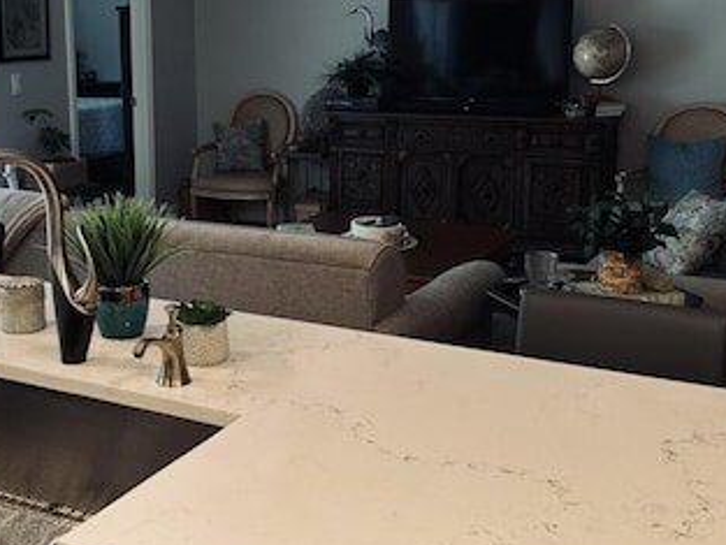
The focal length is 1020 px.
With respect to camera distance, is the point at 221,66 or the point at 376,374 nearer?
the point at 376,374

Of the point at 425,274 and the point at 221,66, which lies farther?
the point at 221,66

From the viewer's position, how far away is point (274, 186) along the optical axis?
6.89 m

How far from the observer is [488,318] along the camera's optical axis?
3627mm

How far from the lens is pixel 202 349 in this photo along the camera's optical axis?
1771mm

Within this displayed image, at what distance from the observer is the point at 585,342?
213 centimetres

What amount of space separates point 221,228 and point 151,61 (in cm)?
427

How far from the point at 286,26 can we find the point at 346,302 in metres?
4.72

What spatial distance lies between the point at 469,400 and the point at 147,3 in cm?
588

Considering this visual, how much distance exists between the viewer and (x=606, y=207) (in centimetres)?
319

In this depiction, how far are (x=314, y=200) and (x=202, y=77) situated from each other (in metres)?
1.35

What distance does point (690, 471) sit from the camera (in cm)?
146

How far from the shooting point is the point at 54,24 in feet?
19.7

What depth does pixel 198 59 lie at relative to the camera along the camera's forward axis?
24.7 ft

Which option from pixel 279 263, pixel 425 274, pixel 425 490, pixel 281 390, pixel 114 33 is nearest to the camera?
pixel 425 490

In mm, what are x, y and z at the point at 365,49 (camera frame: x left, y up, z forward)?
(-14, 1533, 6975)

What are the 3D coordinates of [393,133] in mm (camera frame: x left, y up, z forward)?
(-186, 886, 6497)

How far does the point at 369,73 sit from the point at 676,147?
6.23ft

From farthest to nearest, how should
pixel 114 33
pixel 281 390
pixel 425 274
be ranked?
pixel 114 33 → pixel 425 274 → pixel 281 390

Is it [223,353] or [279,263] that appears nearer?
[223,353]

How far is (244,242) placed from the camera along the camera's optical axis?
3004mm

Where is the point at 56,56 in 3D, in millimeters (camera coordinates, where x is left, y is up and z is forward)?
(1881, 1327, 6027)

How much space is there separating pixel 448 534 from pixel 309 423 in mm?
365
